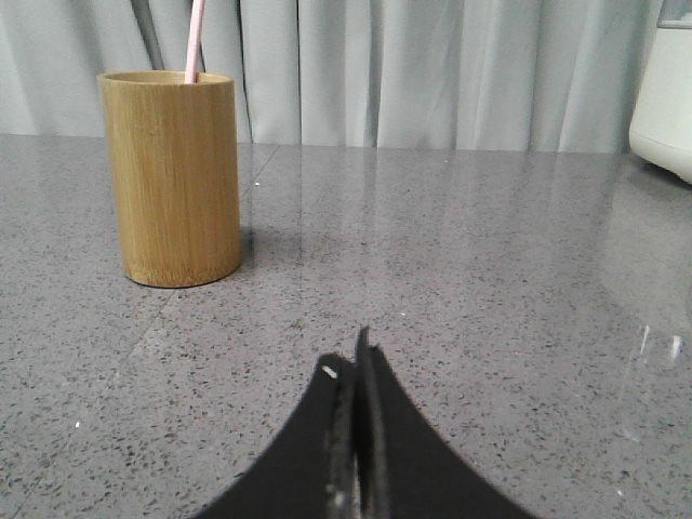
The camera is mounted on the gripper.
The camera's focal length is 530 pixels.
To be in line with the chopstick at pixel (195, 42), the fingertips should slide 10 cm left.
In gripper coordinates, the vertical delta from the gripper's pointing axis to the chopstick at pixel (195, 42) is 7 cm up.
